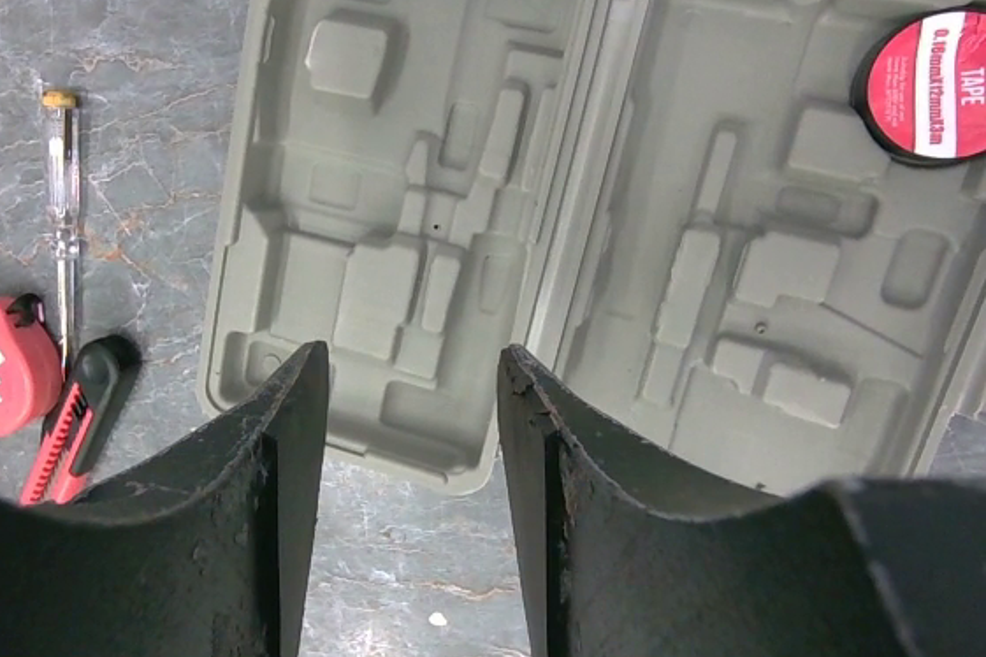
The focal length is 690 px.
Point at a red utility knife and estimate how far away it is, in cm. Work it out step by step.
Pixel: (101, 380)
Endpoints: (55, 412), (106, 436)
Span in the image = √((106 − 55)² + (436 − 412)²) = 56 px
True span ≈ 2.5 cm
Distance = focal length × true span ÷ span in the image = 690 × 2.5 ÷ 56 = 30.8 cm
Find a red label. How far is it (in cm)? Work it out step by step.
Pixel: (928, 72)
Endpoints: (927, 18), (927, 157)
Span in the image = 157 − 18 = 139 px
True span ≈ 4.0 cm
Distance = focal length × true span ÷ span in the image = 690 × 4.0 ÷ 139 = 19.9 cm
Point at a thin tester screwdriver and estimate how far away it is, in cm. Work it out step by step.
Pixel: (62, 171)
Endpoints: (59, 89), (72, 354)
Span in the image = √((72 − 59)² + (354 − 89)²) = 265 px
True span ≈ 12.0 cm
Distance = focal length × true span ÷ span in the image = 690 × 12.0 ÷ 265 = 31.2 cm
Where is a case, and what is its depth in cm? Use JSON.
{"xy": [491, 151], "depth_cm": 23.9}
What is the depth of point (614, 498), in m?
0.068
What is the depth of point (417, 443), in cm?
27.4
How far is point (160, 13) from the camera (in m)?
0.283
